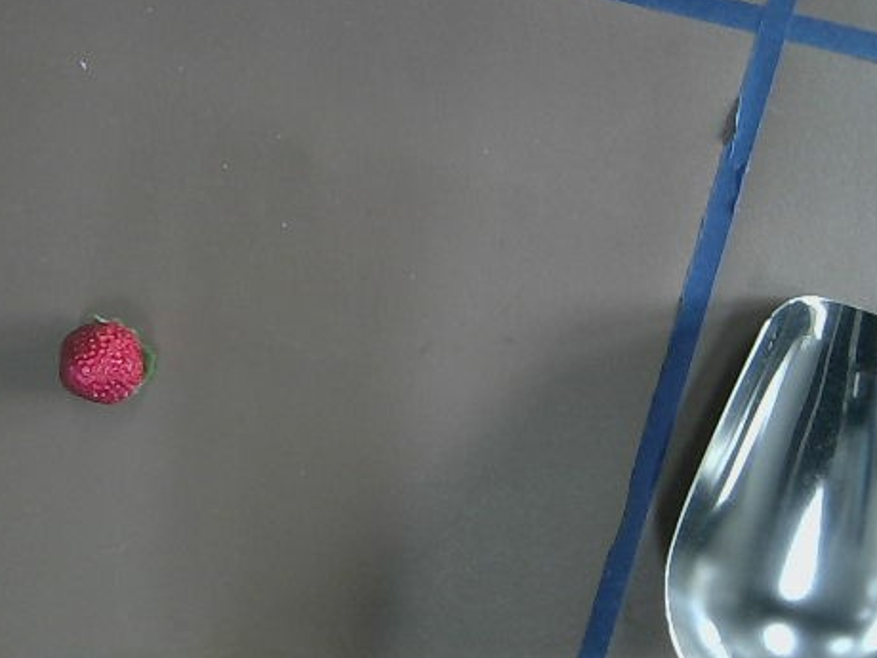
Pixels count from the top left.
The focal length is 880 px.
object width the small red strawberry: 34 mm.
